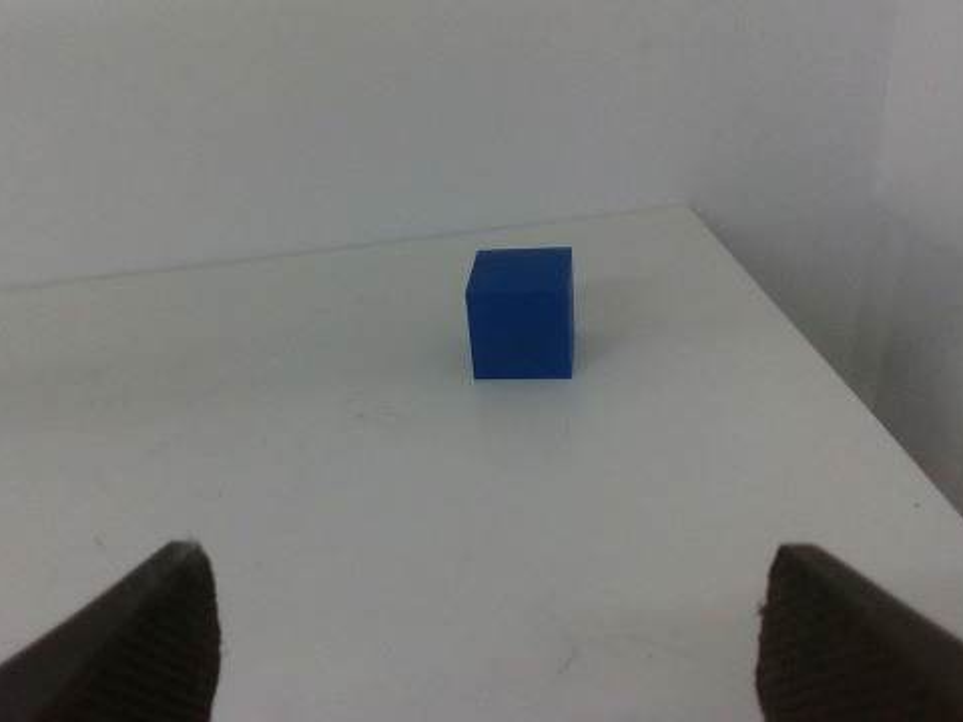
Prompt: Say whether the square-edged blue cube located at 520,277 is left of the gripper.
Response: no

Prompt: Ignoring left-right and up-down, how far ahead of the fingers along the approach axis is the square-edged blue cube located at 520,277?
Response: Still 0.33 meters.

